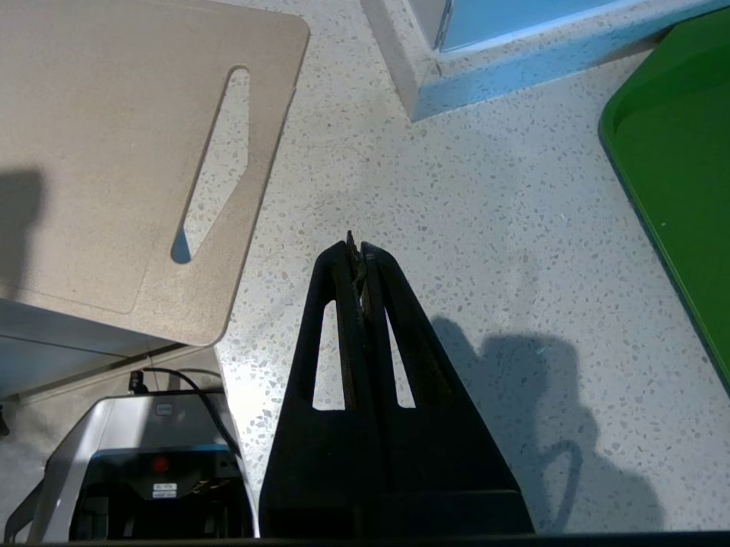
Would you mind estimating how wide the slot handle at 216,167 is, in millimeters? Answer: 30 mm
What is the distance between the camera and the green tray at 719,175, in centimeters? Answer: 29 cm
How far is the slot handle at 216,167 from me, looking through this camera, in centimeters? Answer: 32 cm
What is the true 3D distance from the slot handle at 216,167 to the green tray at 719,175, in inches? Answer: 12 in
